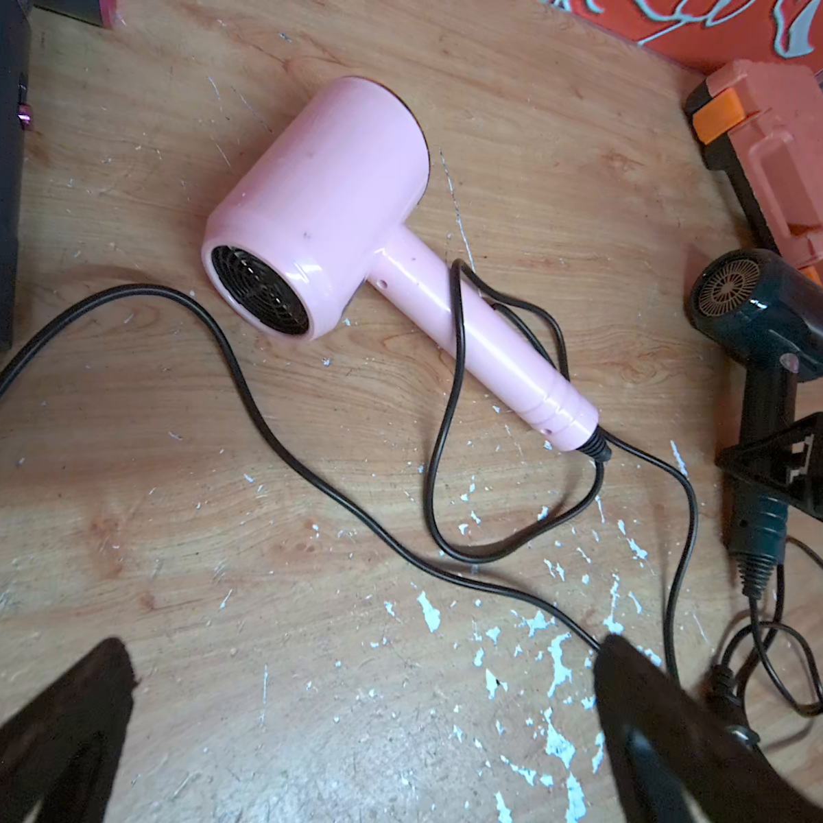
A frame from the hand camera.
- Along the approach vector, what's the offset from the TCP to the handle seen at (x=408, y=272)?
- 17.8 centimeters.
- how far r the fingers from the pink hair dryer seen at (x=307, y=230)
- 15.4 centimeters.
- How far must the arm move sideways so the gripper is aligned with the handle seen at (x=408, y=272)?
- Right by 2.6 centimeters.
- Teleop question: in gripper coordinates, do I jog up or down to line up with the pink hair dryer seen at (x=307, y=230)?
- Up.
